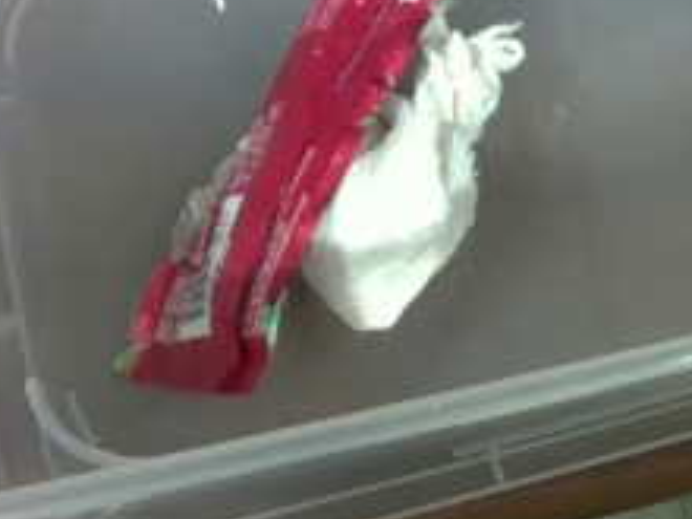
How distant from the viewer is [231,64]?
0.28 metres

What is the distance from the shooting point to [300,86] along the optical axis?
0.24 metres

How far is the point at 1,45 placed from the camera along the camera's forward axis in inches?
11.16

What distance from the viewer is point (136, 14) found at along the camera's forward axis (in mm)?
285

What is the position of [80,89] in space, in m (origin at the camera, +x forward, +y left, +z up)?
(0.279, 0.065, 0.043)

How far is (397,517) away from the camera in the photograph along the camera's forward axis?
240 mm

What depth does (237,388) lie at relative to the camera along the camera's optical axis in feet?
0.70

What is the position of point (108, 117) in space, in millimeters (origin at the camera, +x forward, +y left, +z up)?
(276, 58, 35)

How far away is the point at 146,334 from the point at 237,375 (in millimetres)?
33

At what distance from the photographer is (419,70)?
241 millimetres

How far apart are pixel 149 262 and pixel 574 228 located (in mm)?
106

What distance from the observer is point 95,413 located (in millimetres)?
251

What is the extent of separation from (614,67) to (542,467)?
11.2 cm

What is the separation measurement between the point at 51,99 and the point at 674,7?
16.7cm

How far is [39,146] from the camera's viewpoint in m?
0.27

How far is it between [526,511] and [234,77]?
13.5 cm

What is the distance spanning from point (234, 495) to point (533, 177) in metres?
0.11

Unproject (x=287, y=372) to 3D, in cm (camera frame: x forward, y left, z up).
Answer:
(25.3, 1.3, -2.8)
